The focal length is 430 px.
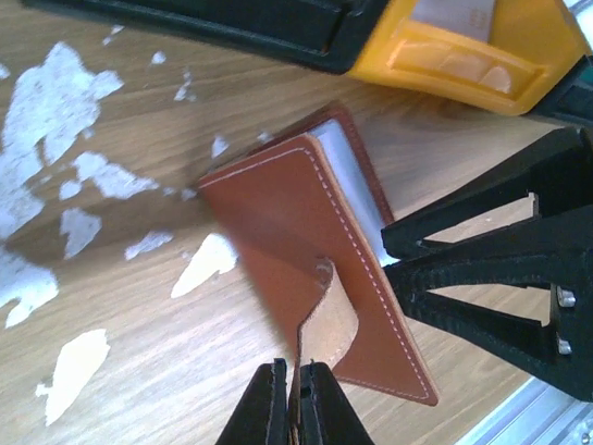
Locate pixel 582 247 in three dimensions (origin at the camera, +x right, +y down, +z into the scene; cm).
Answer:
(7.4, 0.7, 11.1)

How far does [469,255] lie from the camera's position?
0.134 m

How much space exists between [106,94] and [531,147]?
162 millimetres

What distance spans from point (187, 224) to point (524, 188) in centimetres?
13.2

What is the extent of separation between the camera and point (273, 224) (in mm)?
152

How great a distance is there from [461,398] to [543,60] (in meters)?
0.202

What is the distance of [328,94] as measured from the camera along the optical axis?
0.214m

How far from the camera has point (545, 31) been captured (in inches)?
8.78

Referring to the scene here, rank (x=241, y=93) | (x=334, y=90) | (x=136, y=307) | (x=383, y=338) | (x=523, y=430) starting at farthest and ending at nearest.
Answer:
(x=523, y=430), (x=334, y=90), (x=241, y=93), (x=136, y=307), (x=383, y=338)

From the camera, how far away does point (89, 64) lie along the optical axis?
0.161 metres

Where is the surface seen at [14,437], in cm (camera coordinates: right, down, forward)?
(-10.3, 7.9, 15.0)

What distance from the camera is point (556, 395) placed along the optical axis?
319 mm

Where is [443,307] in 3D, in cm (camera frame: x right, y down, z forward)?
(5.3, 3.1, 15.4)

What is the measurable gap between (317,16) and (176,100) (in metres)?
0.065

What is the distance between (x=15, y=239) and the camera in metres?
0.150

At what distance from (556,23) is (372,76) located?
110 millimetres

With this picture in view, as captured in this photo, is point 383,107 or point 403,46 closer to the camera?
point 403,46

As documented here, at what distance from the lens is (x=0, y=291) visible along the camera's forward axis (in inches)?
5.83

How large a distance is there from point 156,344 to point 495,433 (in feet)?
0.792

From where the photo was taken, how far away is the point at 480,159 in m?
0.270

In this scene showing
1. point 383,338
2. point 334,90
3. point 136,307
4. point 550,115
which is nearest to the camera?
point 383,338

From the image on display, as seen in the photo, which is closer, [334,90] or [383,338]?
[383,338]

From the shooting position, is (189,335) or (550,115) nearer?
(189,335)
